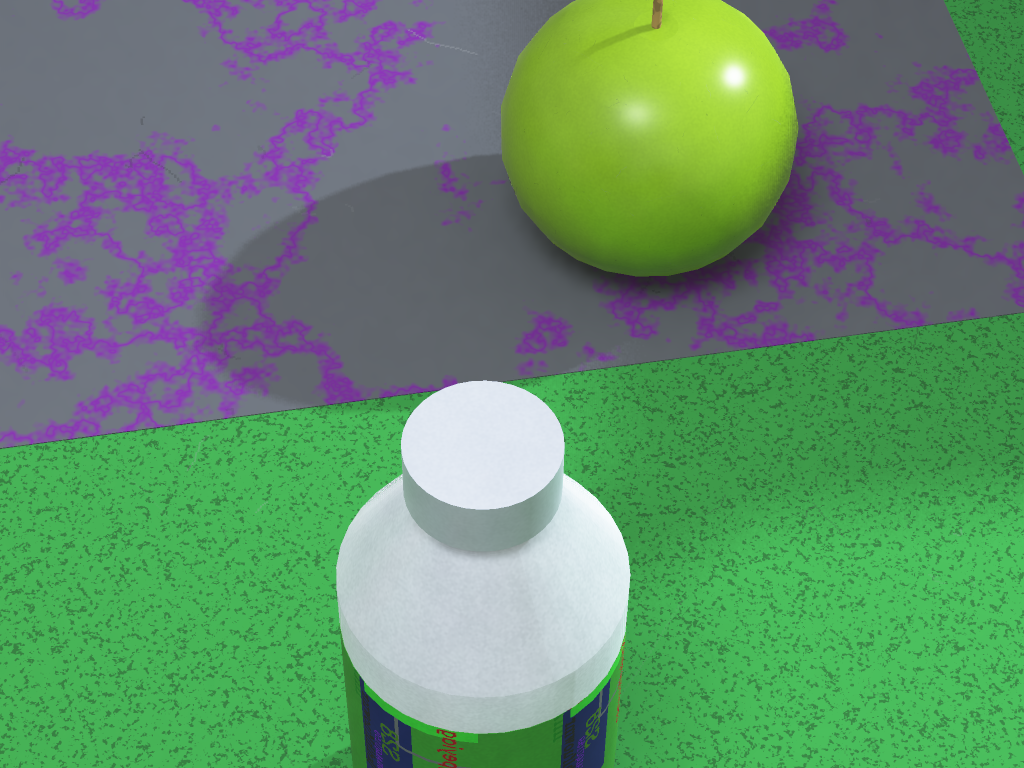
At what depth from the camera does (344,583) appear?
0.431m

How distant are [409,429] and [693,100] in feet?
0.601

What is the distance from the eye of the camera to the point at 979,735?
0.520 m

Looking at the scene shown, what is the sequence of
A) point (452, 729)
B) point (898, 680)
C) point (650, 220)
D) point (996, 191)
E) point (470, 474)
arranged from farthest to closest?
1. point (996, 191)
2. point (650, 220)
3. point (898, 680)
4. point (452, 729)
5. point (470, 474)

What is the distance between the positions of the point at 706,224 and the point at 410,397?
0.090 meters

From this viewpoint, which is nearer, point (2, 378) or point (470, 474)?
point (470, 474)

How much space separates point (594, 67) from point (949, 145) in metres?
0.136

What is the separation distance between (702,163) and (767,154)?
21mm

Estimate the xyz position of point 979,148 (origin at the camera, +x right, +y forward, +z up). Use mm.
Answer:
(137, 645, 69)

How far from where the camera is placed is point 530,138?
22.55 inches

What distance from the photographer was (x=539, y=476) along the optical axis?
1.313ft

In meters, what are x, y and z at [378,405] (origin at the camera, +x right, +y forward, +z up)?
(-0.035, 0.582, -0.006)

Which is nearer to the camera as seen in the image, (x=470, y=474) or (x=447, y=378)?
(x=470, y=474)

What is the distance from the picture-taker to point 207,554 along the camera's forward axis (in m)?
0.551

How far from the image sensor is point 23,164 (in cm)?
63.8

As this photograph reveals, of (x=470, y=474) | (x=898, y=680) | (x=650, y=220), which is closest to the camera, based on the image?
(x=470, y=474)

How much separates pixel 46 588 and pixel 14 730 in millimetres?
40

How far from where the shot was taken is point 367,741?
45.4 centimetres

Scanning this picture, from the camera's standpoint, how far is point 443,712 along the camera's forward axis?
0.424 m

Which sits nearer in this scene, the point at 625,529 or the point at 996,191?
the point at 625,529

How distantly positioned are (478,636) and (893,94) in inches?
11.99

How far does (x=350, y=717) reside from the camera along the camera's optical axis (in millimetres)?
462

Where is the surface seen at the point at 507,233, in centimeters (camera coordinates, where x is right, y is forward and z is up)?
(-0.1, 62.2, 4.2)
